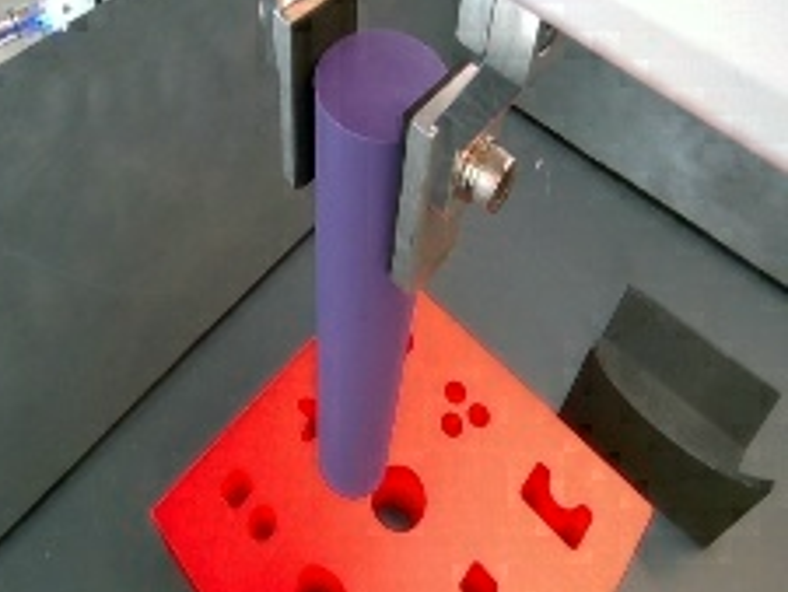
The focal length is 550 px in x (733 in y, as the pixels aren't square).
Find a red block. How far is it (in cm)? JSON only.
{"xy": [299, 583], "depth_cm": 33.7}
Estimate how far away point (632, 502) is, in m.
0.356
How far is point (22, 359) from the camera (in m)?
0.388
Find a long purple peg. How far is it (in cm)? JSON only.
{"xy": [358, 285], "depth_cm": 16.1}
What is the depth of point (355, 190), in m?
0.140
